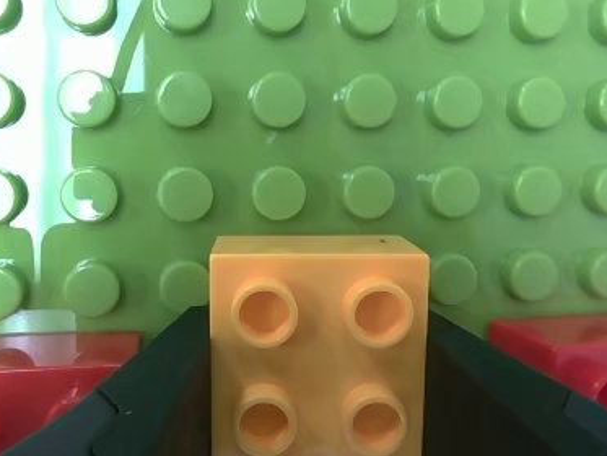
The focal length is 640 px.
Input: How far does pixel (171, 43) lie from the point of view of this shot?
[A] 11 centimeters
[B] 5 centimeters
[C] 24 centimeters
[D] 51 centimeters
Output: [A] 11 centimeters
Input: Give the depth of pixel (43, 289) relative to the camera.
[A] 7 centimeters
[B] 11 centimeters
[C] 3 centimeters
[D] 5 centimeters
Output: [B] 11 centimeters
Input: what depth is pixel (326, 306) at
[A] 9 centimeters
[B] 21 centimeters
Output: [A] 9 centimeters
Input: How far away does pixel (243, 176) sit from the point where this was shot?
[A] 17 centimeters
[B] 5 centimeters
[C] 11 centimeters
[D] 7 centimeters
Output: [C] 11 centimeters
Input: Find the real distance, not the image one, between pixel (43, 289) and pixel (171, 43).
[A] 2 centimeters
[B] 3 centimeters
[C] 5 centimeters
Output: [C] 5 centimeters
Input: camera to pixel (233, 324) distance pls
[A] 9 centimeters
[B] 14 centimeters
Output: [A] 9 centimeters
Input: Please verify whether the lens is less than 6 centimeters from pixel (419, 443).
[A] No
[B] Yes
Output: [A] No
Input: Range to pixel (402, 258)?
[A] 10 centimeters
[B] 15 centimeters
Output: [A] 10 centimeters
